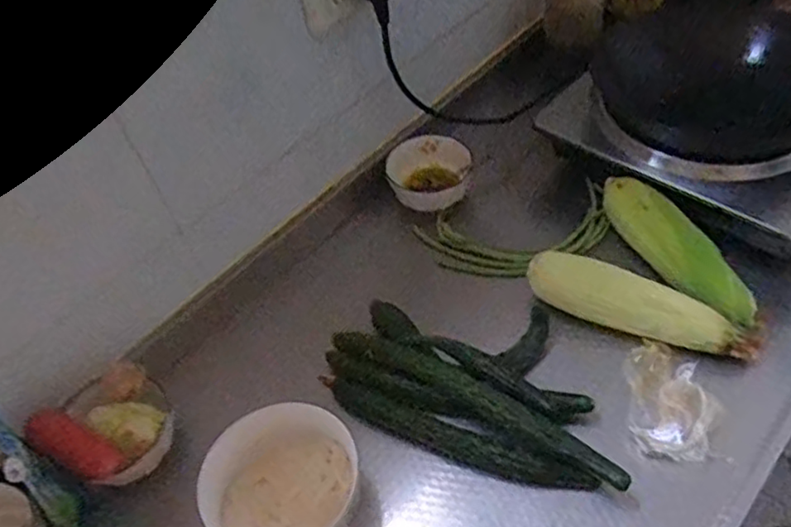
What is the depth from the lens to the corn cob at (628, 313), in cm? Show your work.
Opposite edges: (528, 268), (759, 347)
Actual size across the line of sight ≈ 26.7 cm
Apparent size = √((759 − 528)² + (347 − 268)²) = 244 px
Focal length ≈ 660 px
Distance from the camera = focal length × actual size / apparent size = 660 × 26.7 / 244 = 72.2 cm
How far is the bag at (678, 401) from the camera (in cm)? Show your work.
Opposite edges: (671, 349), (671, 460)
Actual size across the line of sight ≈ 11.4 cm
Apparent size = 460 − 349 = 111 px
Distance from the camera = focal length × actual size / apparent size = 660 × 11.4 / 111 = 67.8 cm
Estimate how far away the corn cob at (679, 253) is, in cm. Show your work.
Opposite edges: (607, 179), (754, 327)
Actual size across the line of sight ≈ 24.1 cm
Apparent size = √((754 − 607)² + (327 − 179)²) = 209 px
Distance from the camera = focal length × actual size / apparent size = 660 × 24.1 / 209 = 76.1 cm
